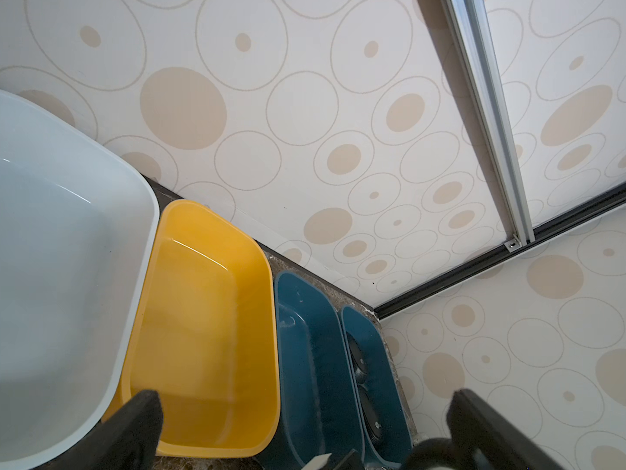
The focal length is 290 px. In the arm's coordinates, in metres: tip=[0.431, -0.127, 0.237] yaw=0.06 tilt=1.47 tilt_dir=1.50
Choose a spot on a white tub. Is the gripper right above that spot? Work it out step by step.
White tub: at (24, 216)
Where the gripper would land: below the picture
Gap right in the picture ≈ -0.127 m
Gap up in the picture ≈ 0.175 m
Picture right, in the arm's axes = (cos(yaw), sin(yaw)) = (cos(0.06), sin(0.06)) = (0.998, 0.060)
Picture up, in the arm's axes = (-sin(yaw), cos(yaw)) = (-0.060, 0.998)
Move = gap right × picture right + gap up × picture up = -0.127 × (0.998, 0.060) + 0.175 × (-0.060, 0.998) = (-0.137, 0.167) m
Target = tip + move = (0.431, -0.127) + (-0.137, 0.167) = (0.294, 0.040) m
Distance to move = √((-0.137)² + 0.167²) = 0.216 m
Lined up (within 0.02 m)? 0.216 ≥ 0.02, so no
